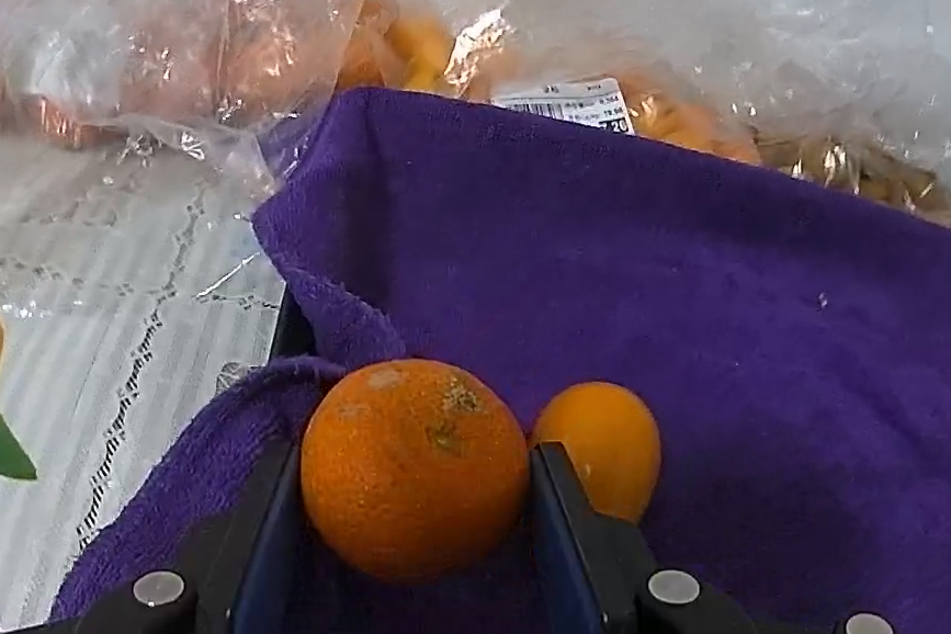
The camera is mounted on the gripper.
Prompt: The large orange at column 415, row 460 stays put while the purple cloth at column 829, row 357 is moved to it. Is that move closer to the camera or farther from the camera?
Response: closer

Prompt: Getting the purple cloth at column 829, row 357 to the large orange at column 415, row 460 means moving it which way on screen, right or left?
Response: left

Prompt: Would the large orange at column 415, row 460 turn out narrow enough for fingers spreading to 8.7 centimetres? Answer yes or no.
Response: yes

